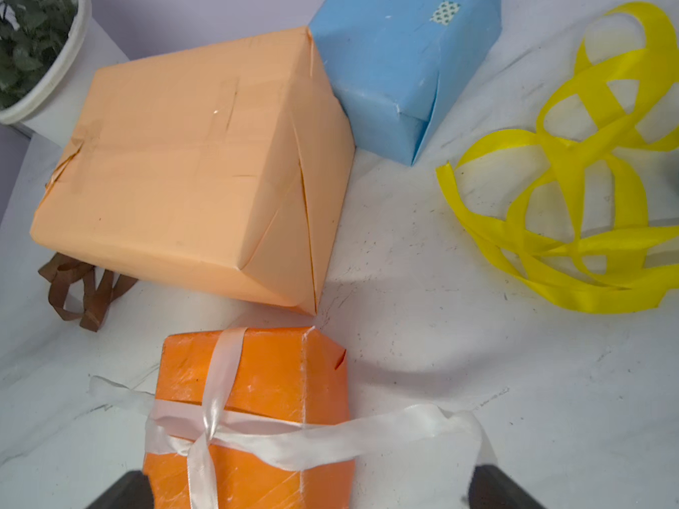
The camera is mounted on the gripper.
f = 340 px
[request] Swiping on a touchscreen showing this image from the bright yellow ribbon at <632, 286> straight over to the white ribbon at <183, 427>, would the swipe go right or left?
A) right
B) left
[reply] B
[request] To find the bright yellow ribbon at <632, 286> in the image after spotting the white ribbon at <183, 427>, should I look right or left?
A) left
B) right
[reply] B
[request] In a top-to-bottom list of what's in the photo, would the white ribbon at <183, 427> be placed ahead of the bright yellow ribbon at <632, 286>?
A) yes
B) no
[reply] B
